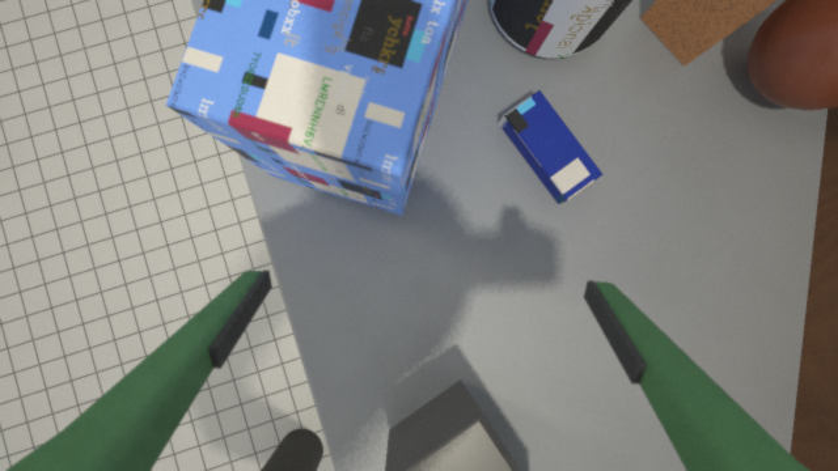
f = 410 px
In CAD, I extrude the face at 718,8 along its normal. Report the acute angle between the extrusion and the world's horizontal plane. 0°
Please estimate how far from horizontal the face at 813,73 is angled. 66°
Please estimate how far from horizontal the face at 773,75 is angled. 87°
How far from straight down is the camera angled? 4°
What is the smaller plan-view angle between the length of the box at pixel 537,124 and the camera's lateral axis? 54°
